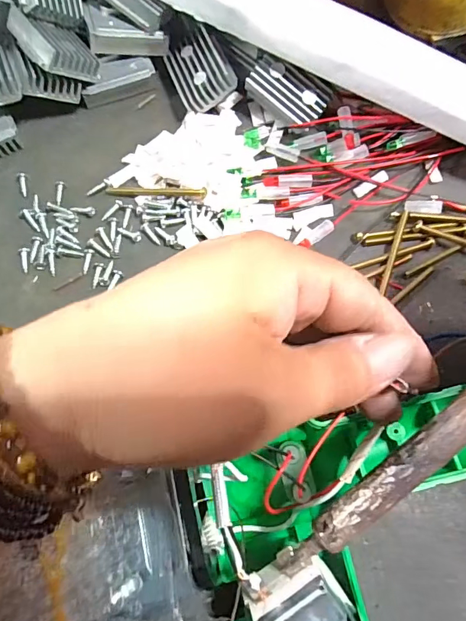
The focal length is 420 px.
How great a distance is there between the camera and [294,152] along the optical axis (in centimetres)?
23.8

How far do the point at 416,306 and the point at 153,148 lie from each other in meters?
0.170

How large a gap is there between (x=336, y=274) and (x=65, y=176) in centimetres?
18.0

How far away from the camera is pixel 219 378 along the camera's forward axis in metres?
0.100

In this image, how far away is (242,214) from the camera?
0.228 m

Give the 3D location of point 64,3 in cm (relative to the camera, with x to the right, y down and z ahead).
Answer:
(-9.3, -17.0, 23.3)

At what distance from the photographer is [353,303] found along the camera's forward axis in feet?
0.433

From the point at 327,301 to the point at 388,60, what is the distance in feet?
0.517

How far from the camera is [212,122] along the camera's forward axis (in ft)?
0.815

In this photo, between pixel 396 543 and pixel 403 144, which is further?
pixel 403 144

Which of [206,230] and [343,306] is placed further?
[206,230]

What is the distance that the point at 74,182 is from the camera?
23.8 centimetres

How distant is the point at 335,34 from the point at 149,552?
0.251 meters

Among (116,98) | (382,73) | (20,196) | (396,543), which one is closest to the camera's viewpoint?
(396,543)

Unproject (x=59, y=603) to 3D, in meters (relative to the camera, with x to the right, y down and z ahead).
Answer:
(-0.063, 0.107, 0.154)

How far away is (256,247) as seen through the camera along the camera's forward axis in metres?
0.118

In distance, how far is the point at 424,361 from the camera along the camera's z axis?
0.147 m

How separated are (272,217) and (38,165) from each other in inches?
5.42

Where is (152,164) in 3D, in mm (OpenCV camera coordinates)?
(-46, -83, 239)

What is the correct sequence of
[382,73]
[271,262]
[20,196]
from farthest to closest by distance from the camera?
[20,196]
[382,73]
[271,262]

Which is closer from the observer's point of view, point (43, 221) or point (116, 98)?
point (43, 221)

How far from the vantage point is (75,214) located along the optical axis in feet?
0.760

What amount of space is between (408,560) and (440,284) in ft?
0.434
